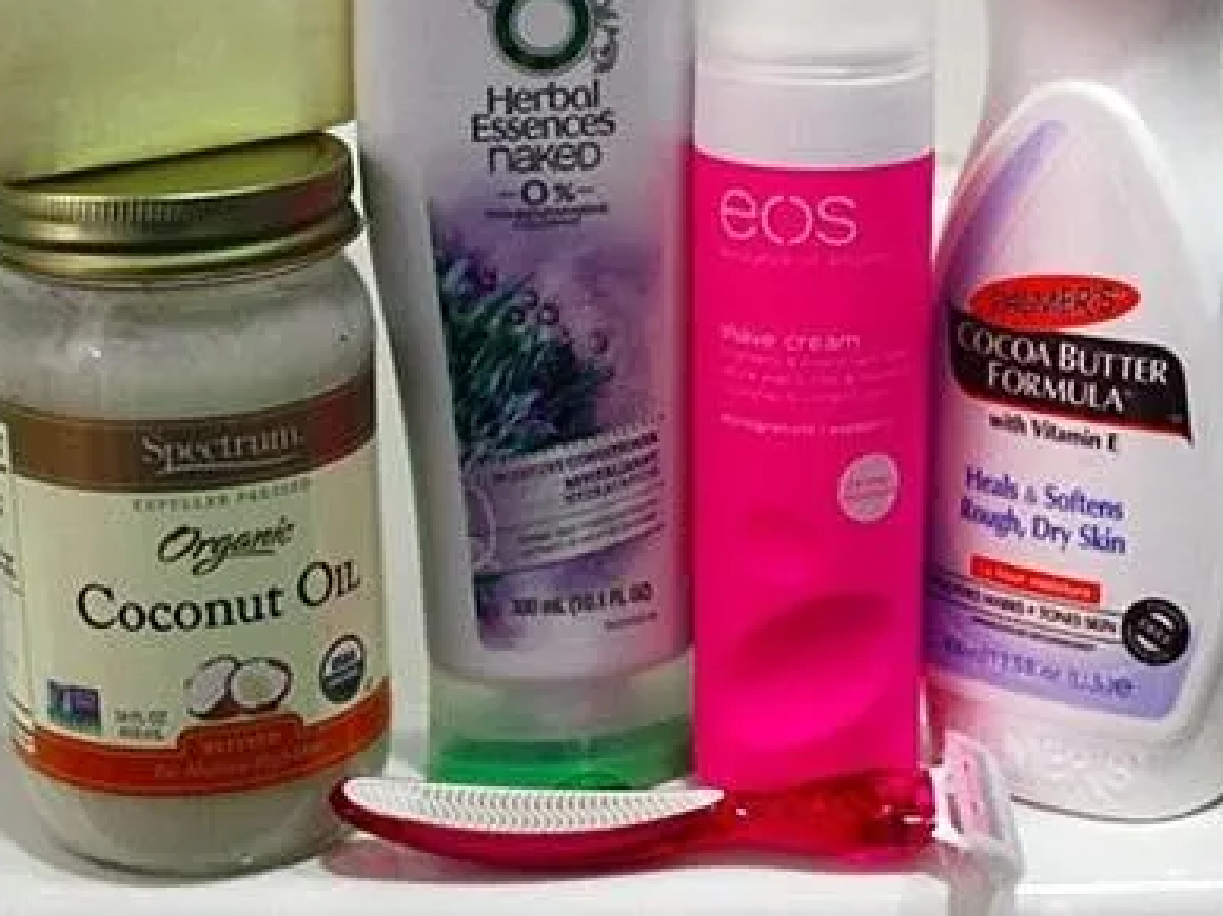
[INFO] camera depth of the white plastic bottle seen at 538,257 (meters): 0.919
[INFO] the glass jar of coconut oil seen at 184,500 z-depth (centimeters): 88.3
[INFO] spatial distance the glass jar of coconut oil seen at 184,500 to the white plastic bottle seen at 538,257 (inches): 3.5
